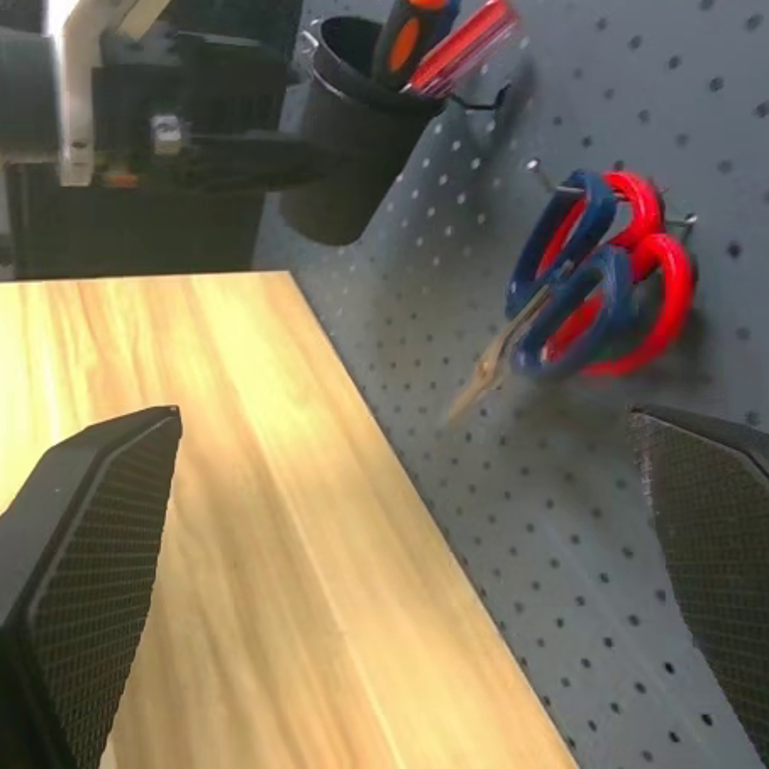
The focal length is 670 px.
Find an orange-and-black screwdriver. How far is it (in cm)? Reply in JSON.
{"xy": [405, 39], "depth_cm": 31.0}
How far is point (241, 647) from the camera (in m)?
0.378
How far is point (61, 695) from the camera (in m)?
0.063
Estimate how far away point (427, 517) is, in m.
0.481
